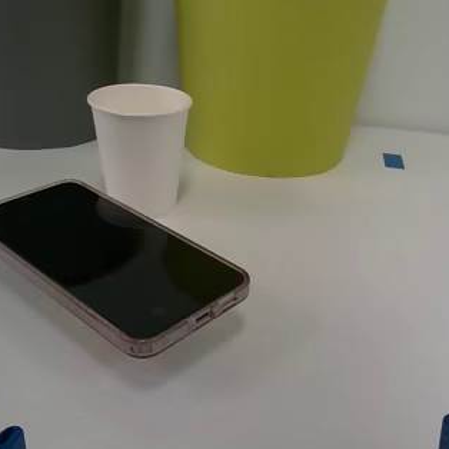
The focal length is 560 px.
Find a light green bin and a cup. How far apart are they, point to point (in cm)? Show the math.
Light green bin: at (280, 9), depth ≈ 41.2 cm
Cup: at (137, 146), depth ≈ 37.5 cm
Difference in the image plane ≈ 14.8 cm
Depth difference = 41.2 - 37.5 = 3.7 cm
Straight-line distance = √(difference in the image plane² + depth difference²) = √(14.8² + 3.7²) = 15.3 cm
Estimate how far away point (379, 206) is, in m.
0.462
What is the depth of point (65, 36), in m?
0.470
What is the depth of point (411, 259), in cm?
39.4
